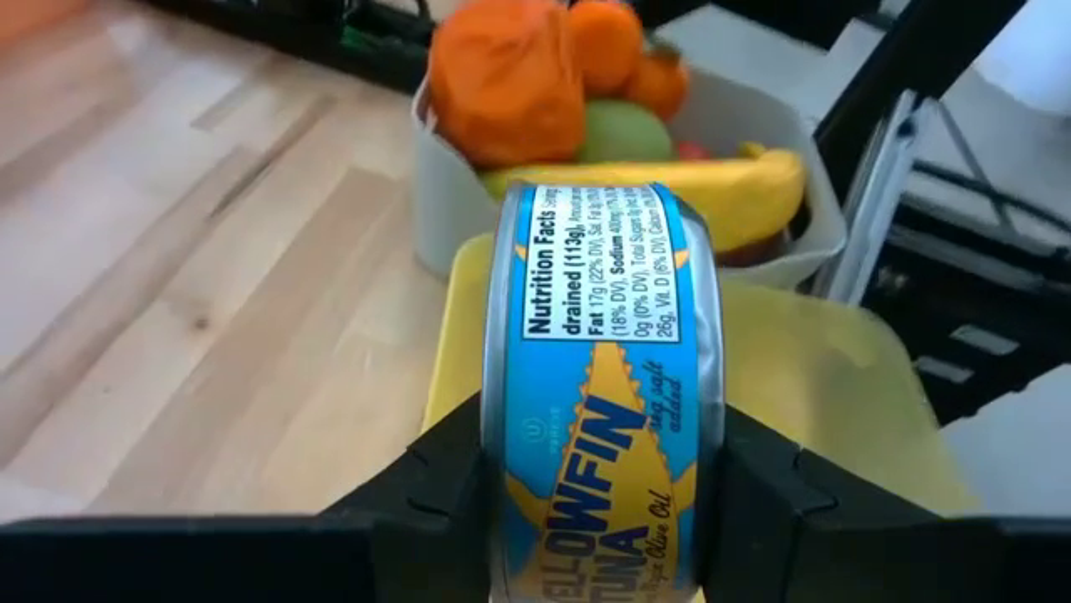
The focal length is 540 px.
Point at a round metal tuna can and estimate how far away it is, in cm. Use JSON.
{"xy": [604, 386], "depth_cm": 7.5}
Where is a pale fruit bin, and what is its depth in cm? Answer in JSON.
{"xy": [452, 200], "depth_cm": 22.8}
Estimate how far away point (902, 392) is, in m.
0.229
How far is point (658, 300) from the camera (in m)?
0.079
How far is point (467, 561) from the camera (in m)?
0.067
